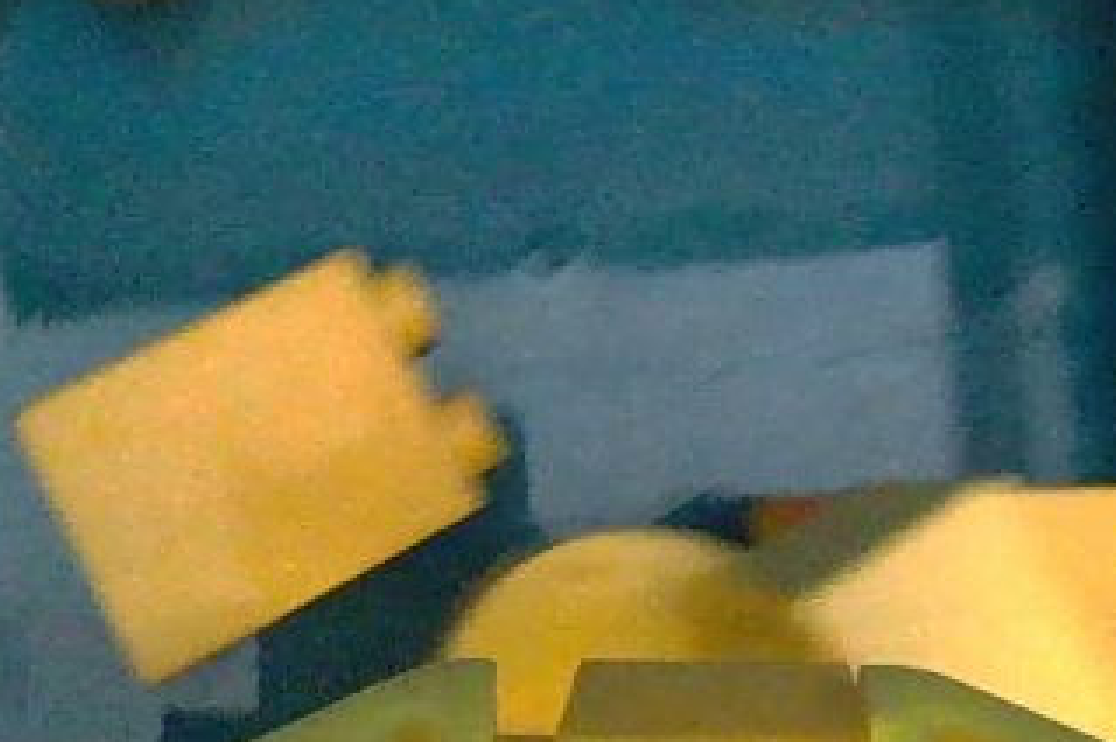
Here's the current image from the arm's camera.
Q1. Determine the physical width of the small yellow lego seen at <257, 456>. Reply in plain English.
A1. Looks like 3.8 centimetres.

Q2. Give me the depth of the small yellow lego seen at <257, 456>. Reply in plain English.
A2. 14.1 centimetres, roughly.

